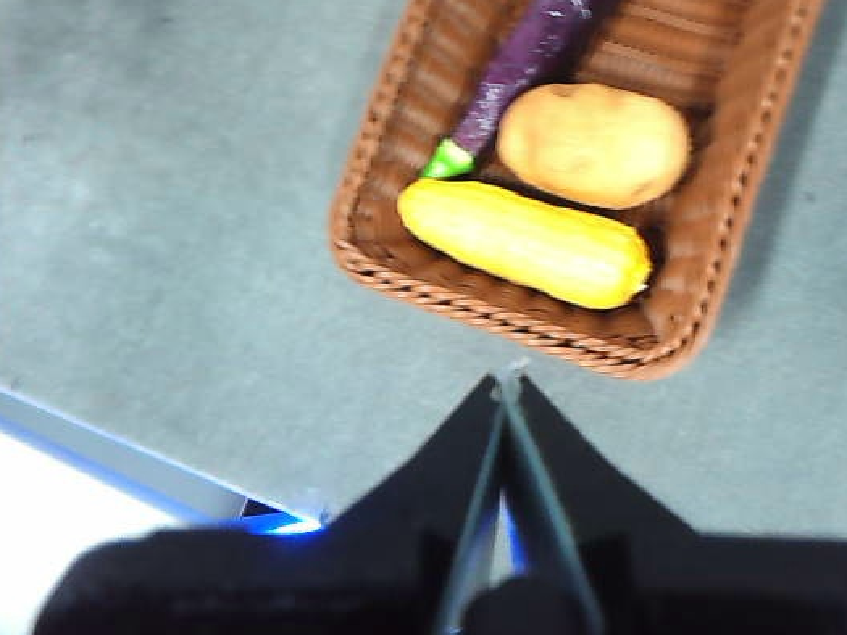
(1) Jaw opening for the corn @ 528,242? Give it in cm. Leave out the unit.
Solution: 4.3
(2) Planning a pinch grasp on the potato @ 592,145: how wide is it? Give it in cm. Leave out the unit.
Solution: 5.7
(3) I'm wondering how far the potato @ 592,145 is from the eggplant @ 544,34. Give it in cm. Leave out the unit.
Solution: 7.1
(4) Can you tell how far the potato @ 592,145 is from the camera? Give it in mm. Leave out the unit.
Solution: 338
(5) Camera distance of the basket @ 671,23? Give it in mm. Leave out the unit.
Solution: 405
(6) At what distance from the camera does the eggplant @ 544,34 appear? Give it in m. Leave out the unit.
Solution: 0.369
